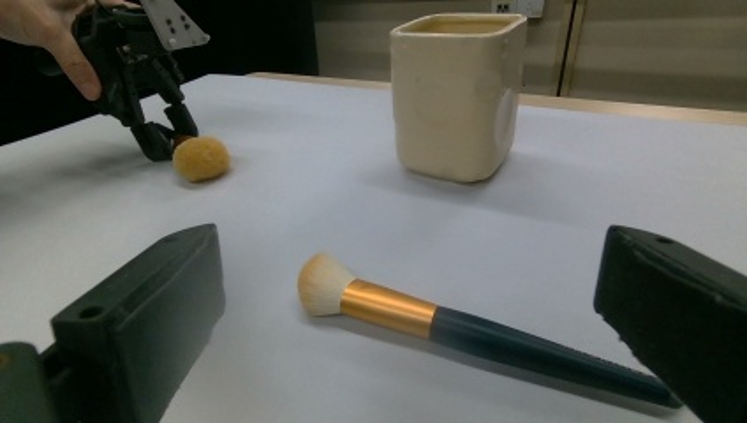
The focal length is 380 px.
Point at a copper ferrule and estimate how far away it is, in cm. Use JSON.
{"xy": [379, 305], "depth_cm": 18.6}
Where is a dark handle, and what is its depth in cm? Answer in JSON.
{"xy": [462, 330], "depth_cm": 17.2}
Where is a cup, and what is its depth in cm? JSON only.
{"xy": [457, 50], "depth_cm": 23.9}
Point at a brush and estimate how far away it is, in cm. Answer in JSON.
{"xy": [333, 293], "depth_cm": 19.3}
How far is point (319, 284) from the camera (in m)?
0.195
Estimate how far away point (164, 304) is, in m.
0.066
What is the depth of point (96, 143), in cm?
44.6
